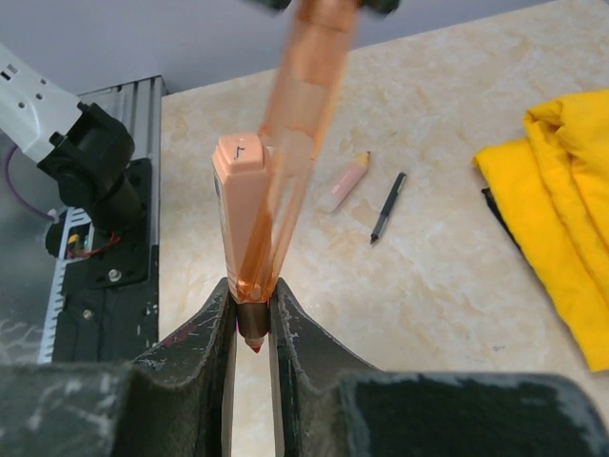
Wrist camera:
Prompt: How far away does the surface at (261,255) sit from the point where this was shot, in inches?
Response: Somewhere near 4.4 in.

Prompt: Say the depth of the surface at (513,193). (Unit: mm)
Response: Roughly 430 mm from the viewpoint.

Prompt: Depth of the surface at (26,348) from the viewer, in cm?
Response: Roughly 40.7 cm.

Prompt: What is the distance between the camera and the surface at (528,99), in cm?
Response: It's roughly 55.7 cm from the lens.

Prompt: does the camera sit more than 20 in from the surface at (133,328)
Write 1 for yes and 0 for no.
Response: 0

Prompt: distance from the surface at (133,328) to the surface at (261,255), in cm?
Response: Straight line: 35.7 cm.

